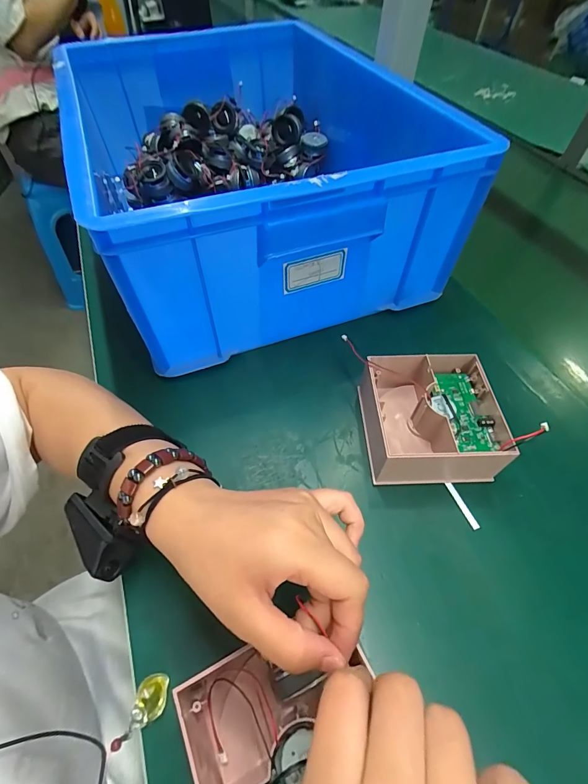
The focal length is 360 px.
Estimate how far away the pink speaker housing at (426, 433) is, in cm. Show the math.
Opposite edges: (363, 432), (511, 432)
Real size ≈ 13.0 cm
Size in pixels = 511 - 363 = 148 px
Depth = focal length · real size / size in pixels = 360 · 13.0 / 148 = 31.6 cm
